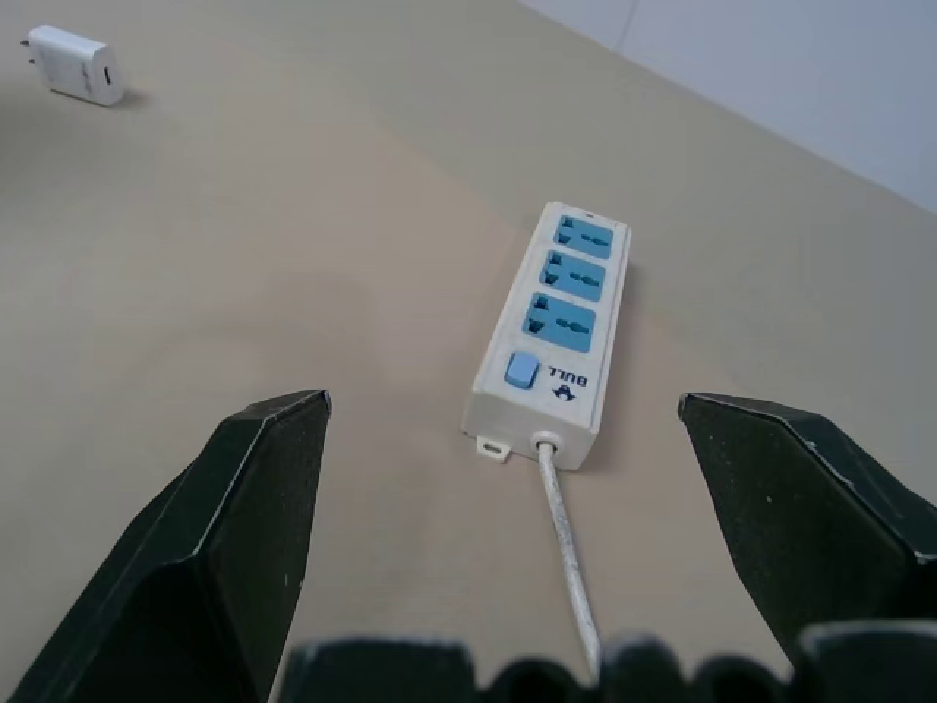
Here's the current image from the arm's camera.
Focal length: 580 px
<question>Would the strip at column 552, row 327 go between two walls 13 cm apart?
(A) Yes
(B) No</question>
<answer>(A) Yes</answer>
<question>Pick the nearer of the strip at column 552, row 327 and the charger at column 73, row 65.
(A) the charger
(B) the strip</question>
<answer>(B) the strip</answer>
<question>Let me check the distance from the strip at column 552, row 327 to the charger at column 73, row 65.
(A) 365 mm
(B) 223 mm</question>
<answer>(A) 365 mm</answer>
